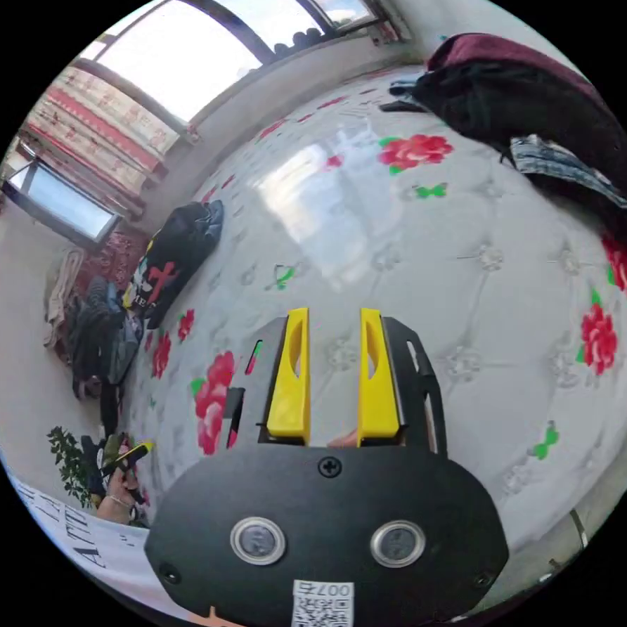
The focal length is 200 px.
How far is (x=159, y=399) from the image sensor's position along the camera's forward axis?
0.41 m

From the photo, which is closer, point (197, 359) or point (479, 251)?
point (479, 251)

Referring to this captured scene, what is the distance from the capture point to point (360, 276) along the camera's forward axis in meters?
0.23

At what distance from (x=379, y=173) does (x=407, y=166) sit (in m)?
0.05

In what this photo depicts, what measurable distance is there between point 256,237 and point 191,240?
213 mm

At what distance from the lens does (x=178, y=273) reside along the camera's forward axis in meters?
0.48

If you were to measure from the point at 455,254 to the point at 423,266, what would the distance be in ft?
0.14

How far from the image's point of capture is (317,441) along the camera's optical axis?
189 millimetres

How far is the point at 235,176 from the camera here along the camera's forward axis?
68.2 cm

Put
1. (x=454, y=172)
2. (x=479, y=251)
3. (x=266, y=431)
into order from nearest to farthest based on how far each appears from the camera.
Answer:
(x=266, y=431)
(x=479, y=251)
(x=454, y=172)

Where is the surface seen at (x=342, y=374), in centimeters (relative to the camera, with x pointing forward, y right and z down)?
(20.2, 3.1, 6.5)

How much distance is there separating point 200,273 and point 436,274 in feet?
1.74

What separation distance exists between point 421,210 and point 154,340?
0.78m

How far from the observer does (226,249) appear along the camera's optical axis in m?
0.44

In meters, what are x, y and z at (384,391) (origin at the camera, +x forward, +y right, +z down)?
(0.069, 0.027, 0.030)

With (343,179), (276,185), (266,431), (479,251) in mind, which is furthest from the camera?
(276,185)

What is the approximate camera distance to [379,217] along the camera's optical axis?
24.9 centimetres

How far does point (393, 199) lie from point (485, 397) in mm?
272

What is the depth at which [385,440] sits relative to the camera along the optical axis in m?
0.06

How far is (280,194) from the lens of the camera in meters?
0.41

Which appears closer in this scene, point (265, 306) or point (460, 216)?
point (460, 216)

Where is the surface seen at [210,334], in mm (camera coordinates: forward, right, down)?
(353, -199, 41)

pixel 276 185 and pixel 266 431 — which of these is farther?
pixel 276 185
